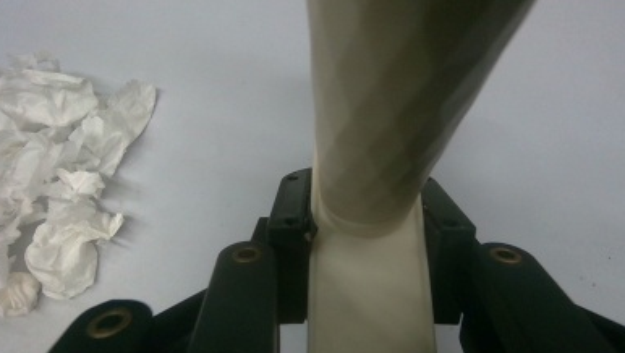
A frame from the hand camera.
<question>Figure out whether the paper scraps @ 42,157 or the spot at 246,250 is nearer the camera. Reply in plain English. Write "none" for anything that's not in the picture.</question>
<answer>Weighing the spot at 246,250 against the paper scraps @ 42,157 for camera distance, the nearer is the spot at 246,250.</answer>
